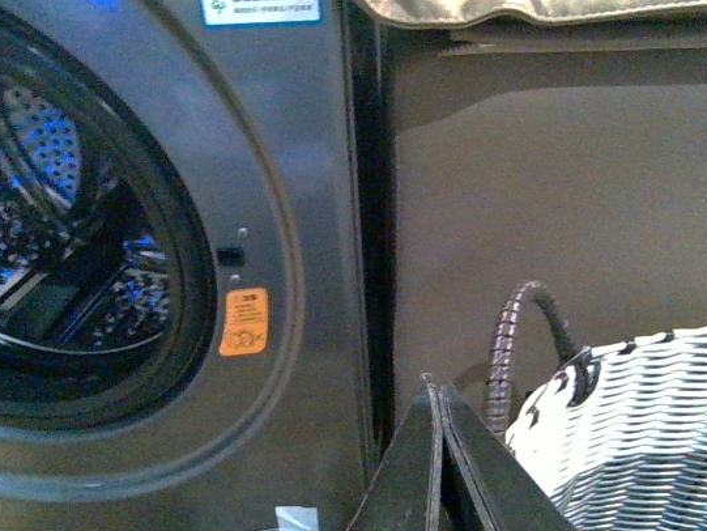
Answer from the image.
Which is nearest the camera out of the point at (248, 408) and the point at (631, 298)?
the point at (631, 298)
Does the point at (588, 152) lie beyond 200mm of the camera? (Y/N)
Y
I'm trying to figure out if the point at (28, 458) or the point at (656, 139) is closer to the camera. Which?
the point at (656, 139)
